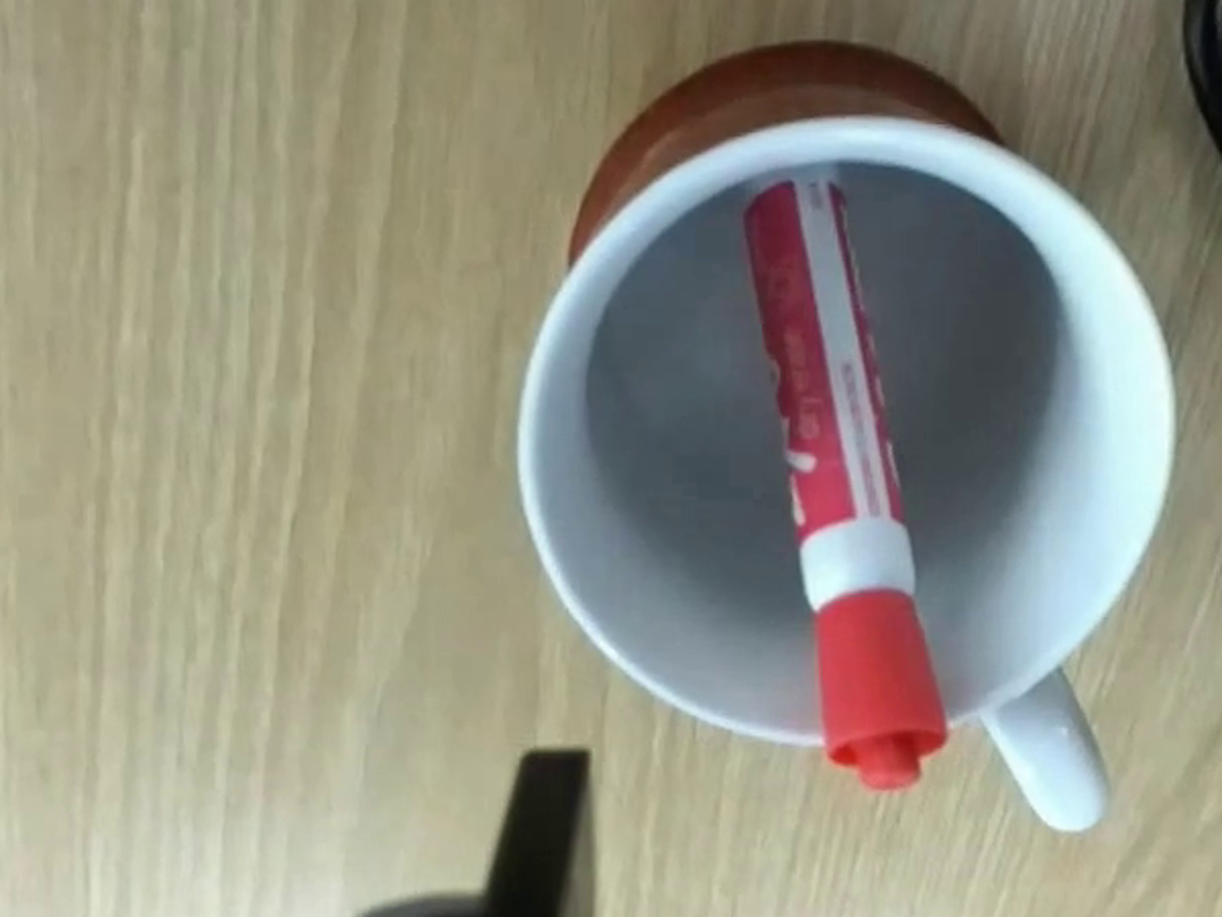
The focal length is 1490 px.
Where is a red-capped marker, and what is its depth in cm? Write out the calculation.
Position in the image: (854, 549)
Edges: (793, 492), (895, 473)
Span in pixels = sqrt((895 - 793)^2 + (492 - 473)^2) = 104 px
Physical span: about 1.6 cm
Depth = focal length * physical span / span in pixels = 1490 * 1.6 / 104 = 22.9 cm
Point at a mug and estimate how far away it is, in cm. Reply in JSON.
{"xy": [1017, 341], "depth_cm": 26.4}
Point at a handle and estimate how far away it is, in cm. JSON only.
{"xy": [1053, 759], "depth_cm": 23.8}
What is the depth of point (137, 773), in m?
0.345
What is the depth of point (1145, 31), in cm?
27.1
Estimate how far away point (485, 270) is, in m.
0.292
